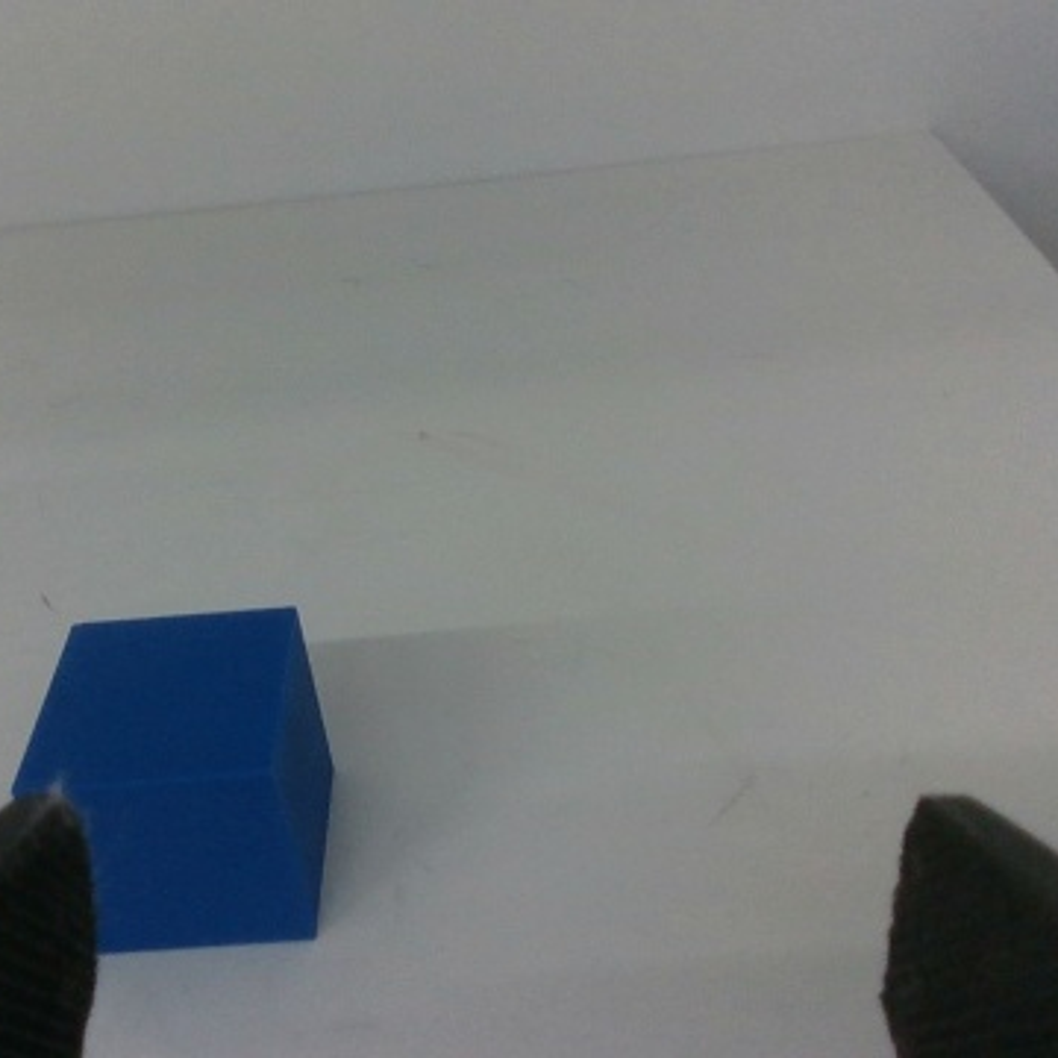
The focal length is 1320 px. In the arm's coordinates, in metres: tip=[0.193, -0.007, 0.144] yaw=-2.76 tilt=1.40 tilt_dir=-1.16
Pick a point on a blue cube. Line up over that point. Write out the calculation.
Blue cube: pixel (183, 771)
Where the gripper would land: below the picture
Gap right in the picture ≈ -0.062 m
Gap up in the picture ≈ 0.107 m
Picture right, in the arm's axes = (cos(yaw), sin(yaw)) = (cos(-2.76), sin(-2.76)) = (-0.928, -0.372)
Picture up, in the arm's axes = (-sin(yaw), cos(yaw)) = (0.372, -0.928)
Move = gap right × picture right + gap up × picture up = -0.062 × (-0.928, -0.372) + 0.107 × (0.372, -0.928) = (0.097, -0.076) m
Goal = tip + move = (0.193, -0.007) + (0.097, -0.076) = (0.290, -0.083) m
Distance to move = √(0.097² + (-0.076)²) = 0.123 m
Lined up before the move (within 0.02 m)? 0.123 ≥ 0.02, so no
